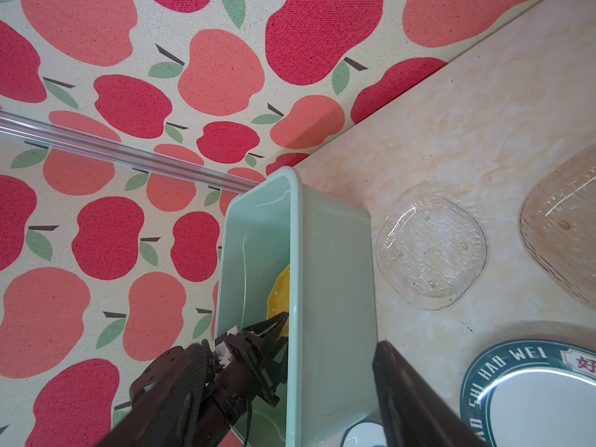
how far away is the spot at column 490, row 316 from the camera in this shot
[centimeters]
31.0 centimeters

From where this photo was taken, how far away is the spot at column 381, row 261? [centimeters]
43.5 centimeters

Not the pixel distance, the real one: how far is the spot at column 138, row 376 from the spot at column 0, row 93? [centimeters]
59.6 centimeters

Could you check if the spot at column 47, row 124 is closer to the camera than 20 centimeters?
no

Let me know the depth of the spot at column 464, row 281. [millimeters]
334 millimeters

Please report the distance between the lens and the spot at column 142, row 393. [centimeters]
27.6 centimeters

